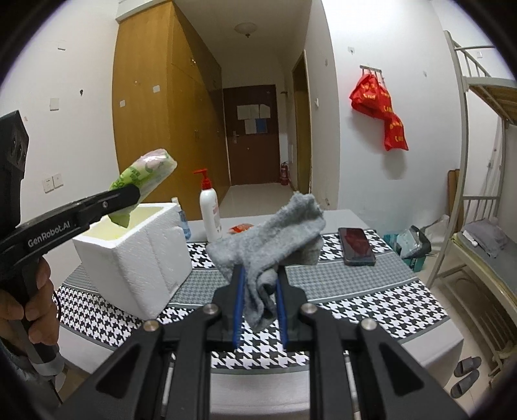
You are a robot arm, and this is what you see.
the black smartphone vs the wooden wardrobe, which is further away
wooden wardrobe
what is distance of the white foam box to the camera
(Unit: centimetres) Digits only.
25.9
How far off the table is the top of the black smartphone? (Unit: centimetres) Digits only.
1.6
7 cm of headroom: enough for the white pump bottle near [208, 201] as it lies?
No.
